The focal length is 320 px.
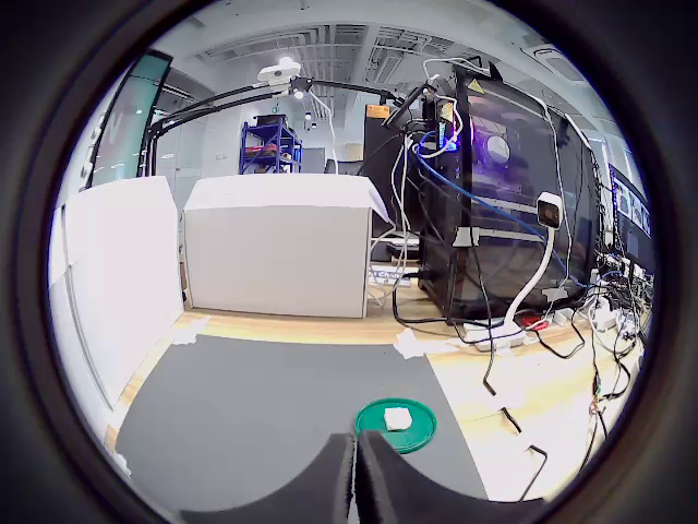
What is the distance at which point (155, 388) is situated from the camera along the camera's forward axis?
276mm

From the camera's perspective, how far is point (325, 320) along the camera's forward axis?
52.4cm

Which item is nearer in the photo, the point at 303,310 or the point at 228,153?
the point at 303,310

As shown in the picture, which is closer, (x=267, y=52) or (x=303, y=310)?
(x=303, y=310)

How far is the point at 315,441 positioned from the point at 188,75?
413.2 centimetres

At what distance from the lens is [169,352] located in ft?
1.205

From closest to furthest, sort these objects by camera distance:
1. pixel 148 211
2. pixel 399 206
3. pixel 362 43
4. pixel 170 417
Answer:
pixel 170 417 < pixel 148 211 < pixel 399 206 < pixel 362 43

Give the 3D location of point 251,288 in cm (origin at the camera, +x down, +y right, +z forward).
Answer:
(3.1, -17.4, 51.2)

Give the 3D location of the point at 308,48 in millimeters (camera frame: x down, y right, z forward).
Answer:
(-3582, -710, 3438)

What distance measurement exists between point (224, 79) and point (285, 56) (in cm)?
111.0

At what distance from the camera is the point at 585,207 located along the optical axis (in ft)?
1.514

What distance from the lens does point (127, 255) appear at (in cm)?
29.6

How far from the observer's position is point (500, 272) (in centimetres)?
49.4

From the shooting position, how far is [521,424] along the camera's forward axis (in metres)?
0.243

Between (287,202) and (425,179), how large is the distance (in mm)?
269

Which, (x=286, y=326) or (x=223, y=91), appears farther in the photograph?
(x=223, y=91)

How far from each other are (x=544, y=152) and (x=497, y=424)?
0.488m

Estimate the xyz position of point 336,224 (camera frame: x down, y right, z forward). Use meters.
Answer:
(-0.071, -0.024, 0.479)

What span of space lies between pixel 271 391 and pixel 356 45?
14.423ft

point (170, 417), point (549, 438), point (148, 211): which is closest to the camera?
point (549, 438)

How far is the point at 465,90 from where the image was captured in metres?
0.389

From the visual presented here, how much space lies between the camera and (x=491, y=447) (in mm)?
222

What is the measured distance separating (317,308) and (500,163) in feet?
1.336
